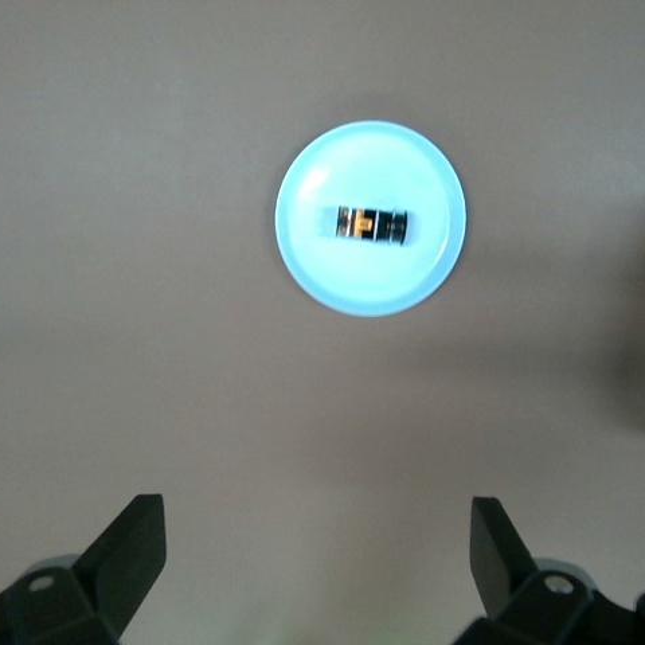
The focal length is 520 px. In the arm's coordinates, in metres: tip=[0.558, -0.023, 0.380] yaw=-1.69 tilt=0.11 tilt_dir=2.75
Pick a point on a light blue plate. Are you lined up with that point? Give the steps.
Light blue plate: pixel (366, 164)
Where the gripper would land: (352, 317)
Gap right in the picture ≈ 0.016 m
Gap up in the picture ≈ 0.150 m
Picture right, in the arm's axes = (cos(yaw), sin(yaw)) = (cos(-1.69), sin(-1.69)) = (-0.119, -0.993)
Picture up, in the arm's axes = (-sin(yaw), cos(yaw)) = (0.993, -0.119)
Move = gap right * picture right + gap up * picture up = 0.016 * (-0.119, -0.993) + 0.150 * (0.993, -0.119) = (0.147, -0.034) m
Target = tip + move = (0.558, -0.023) + (0.147, -0.034) = (0.705, -0.057) m
Length of the move = sqrt(0.147^2 + (-0.034)^2) = 0.151 m
Lined up (within 0.02 m)? 0.151 >= 0.02, so no
